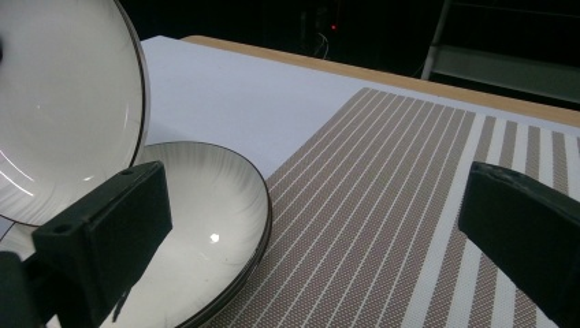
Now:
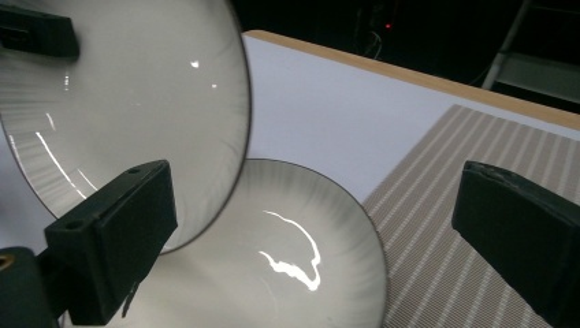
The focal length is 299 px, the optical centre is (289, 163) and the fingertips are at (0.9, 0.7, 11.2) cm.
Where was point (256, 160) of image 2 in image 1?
[175, 143]
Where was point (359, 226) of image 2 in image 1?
[254, 188]
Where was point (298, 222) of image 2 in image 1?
[211, 191]
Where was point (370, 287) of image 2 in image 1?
[255, 232]
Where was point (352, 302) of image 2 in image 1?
[242, 245]
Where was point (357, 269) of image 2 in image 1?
[249, 221]
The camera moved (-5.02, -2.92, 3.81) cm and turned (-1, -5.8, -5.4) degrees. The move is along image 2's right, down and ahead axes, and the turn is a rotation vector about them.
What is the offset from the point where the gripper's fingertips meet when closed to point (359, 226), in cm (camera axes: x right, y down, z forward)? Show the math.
Same point in image 1: (254, 188)
Lens distortion: small
Corrected for the turn = (254, 188) rotated by (1, 5.8, 5.4) degrees = (282, 181)
Parallax in x = 282 - 359 = -77 px
Pixels from centre = 282 - 289 = -7 px
Depth = (focal length · move right - pixels from centre · move ahead) / parallax = (299 · (-5.02) - (-7) · 3.81) / (-77) = (-1500.98 - (-26.67)) / (-77) = -1474.31 / (-77) = 19.1 cm
Right of the camera = (x - centre x) · depth / focal length = (359 - 289) · 19.1 / 299 = 4.5 cm
Down from the camera = (y - centre y) · depth / focal length = (226 - 163) · 19.1 / 299 = 4.0 cm
Offset = (right, down, depth) - fingertips = (4.5, 4.0, 19.1) - (0.9, 0.7, 11.2) = (3.6, 3.3, 7.9) cm
If I closed now, would that point be between the fingertips? no
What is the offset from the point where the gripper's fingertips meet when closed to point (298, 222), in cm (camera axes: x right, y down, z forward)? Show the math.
Same point in image 1: (211, 191)
Lens distortion: small
Corrected for the turn = (211, 191) rotated by (1, 5.8, 5.4) degrees = (241, 179)
Parallax in x = 241 - 298 = -57 px
Pixels from centre = 241 - 289 = -48 px
Depth = (focal length · move right - pixels from centre · move ahead) / parallax = (299 · (-5.02) - (-48) · 3.81) / (-57) = (-1500.98 - (-182.88)) / (-57) = -1318.1 / (-57) = 23.1 cm
Right of the camera = (x - centre x) · depth / focal length = (298 - 289) · 23.1 / 299 = 0.7 cm
Down from the camera = (y - centre y) · depth / focal length = (222 - 163) · 23.1 / 299 = 4.6 cm
Offset = (right, down, depth) - fingertips = (0.7, 4.6, 23.1) - (0.9, 0.7, 11.2) = (-0.2, 3.9, 11.9) cm
If I closed now, would that point be between the fingertips? no
